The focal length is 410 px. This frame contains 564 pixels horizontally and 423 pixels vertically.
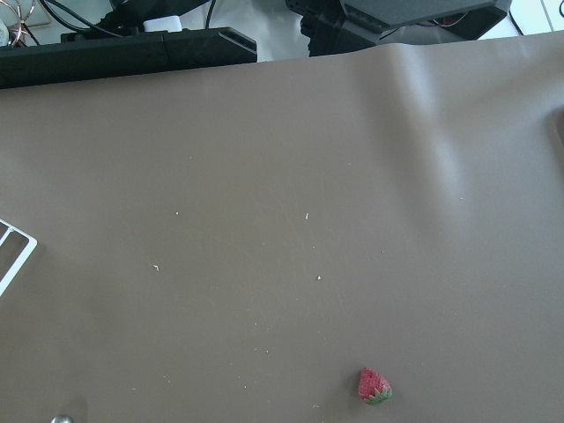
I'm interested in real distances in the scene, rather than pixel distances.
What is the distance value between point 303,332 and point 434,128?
0.30 meters

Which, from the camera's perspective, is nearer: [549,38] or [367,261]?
[367,261]

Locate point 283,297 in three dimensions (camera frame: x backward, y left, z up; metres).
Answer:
(-0.449, -0.001, -0.092)

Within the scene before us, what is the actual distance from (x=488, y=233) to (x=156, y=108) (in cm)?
42.2

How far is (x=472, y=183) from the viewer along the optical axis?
503mm

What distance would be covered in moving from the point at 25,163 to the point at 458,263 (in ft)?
1.66

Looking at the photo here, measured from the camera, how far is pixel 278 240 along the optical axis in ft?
1.52

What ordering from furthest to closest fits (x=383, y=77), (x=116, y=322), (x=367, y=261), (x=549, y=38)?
1. (x=549, y=38)
2. (x=383, y=77)
3. (x=367, y=261)
4. (x=116, y=322)

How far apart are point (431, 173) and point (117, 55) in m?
0.39

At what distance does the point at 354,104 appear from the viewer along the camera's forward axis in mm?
511

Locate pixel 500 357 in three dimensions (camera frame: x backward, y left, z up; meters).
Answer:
(-0.458, -0.245, -0.161)

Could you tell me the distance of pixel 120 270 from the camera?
0.44 metres

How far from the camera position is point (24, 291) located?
0.42 meters

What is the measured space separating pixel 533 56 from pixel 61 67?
600mm

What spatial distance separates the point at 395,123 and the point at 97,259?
38.1 cm

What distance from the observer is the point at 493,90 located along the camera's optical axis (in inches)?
21.11

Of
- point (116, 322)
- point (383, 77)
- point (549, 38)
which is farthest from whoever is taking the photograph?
point (549, 38)

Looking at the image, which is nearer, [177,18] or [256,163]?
[256,163]

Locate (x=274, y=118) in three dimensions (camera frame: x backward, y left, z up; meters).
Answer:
(-0.496, 0.010, 0.115)

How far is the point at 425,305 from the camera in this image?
0.46 metres

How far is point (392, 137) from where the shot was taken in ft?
1.66

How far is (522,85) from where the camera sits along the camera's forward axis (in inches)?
21.36
